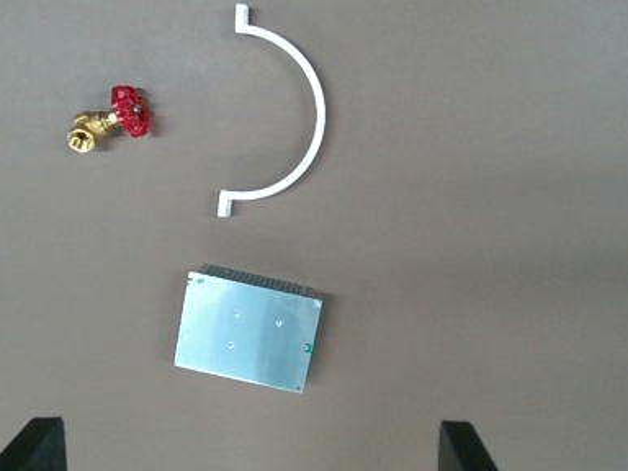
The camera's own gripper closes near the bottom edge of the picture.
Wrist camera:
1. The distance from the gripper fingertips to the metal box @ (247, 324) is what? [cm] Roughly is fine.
45 cm.
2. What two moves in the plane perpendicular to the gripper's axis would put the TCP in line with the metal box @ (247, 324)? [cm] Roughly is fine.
Left by 3 cm and down by 8 cm.
